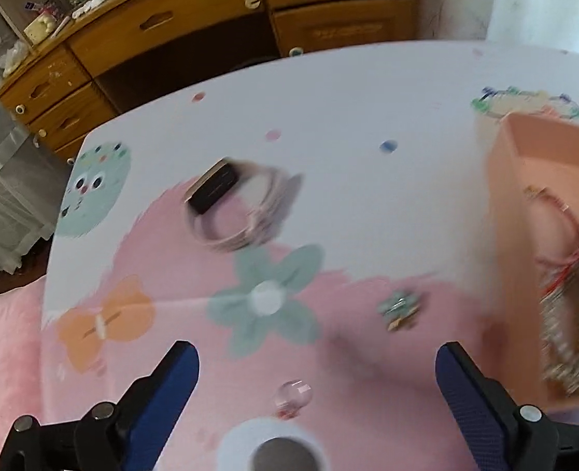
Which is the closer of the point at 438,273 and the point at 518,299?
the point at 518,299

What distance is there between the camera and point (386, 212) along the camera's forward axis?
0.646 feet

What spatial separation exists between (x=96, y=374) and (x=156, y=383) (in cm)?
16.8

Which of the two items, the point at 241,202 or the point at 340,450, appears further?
the point at 241,202

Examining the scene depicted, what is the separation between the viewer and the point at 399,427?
14.1 cm

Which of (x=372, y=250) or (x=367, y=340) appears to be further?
(x=372, y=250)

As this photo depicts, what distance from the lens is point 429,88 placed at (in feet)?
0.780

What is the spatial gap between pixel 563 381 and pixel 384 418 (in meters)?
0.109

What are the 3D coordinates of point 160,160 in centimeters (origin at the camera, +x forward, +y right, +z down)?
(27.0, -11.8, -7.0)

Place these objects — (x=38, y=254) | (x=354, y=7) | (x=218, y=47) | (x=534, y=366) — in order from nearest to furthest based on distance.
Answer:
(x=534, y=366) < (x=354, y=7) < (x=218, y=47) < (x=38, y=254)

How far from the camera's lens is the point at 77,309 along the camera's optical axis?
22.4 centimetres

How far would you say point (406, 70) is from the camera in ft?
0.834

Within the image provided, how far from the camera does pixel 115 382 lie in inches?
7.44

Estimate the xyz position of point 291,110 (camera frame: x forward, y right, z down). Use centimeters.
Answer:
(25.7, 0.0, -10.7)

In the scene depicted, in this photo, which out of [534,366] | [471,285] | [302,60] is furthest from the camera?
[302,60]

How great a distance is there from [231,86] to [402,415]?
1.023ft

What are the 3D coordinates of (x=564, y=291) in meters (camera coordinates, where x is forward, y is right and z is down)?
(0.139, 0.167, 0.031)

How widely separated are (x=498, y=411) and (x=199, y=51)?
2.920ft

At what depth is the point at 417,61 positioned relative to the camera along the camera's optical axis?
0.257 metres

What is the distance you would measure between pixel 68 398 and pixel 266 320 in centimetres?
19.1

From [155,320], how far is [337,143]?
0.598 ft

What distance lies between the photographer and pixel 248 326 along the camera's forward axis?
0.186m

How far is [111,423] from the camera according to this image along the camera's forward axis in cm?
6.3
